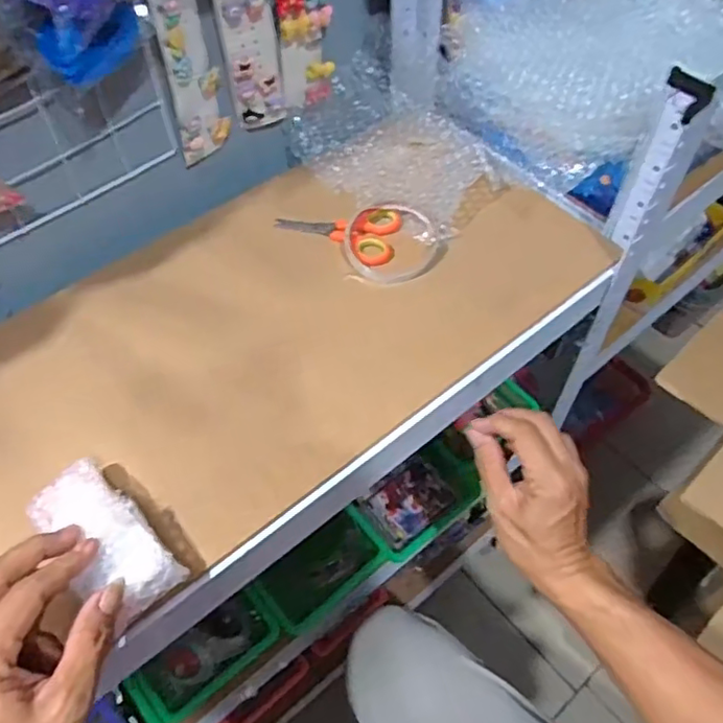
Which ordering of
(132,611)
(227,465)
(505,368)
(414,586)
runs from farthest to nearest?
(414,586) → (505,368) → (227,465) → (132,611)

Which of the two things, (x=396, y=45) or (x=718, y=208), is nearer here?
(x=396, y=45)

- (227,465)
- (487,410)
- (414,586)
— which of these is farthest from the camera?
(414,586)

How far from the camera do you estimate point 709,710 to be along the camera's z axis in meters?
0.396

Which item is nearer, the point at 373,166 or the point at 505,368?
the point at 505,368

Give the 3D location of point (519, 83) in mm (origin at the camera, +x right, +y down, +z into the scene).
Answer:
(136, -239, 547)

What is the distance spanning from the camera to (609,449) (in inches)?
49.15

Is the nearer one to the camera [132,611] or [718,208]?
[132,611]

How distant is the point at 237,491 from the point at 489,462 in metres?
0.194

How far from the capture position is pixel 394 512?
697 mm

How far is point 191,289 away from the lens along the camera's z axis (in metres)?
0.548

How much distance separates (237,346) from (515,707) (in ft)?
1.283

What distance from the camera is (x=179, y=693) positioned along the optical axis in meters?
0.601

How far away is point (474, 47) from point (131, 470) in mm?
462

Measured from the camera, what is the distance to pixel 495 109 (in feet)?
1.840

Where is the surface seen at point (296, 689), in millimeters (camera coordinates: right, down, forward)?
(-90, 453, 879)

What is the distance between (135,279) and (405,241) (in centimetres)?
24.2

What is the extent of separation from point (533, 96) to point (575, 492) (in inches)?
12.80

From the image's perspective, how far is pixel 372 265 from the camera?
1.845 ft

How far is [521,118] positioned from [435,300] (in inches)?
6.67

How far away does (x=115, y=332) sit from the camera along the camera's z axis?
1.736ft

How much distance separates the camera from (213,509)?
0.440m

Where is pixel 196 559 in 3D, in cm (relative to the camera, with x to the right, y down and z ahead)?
(-10.8, 13.0, 41.9)
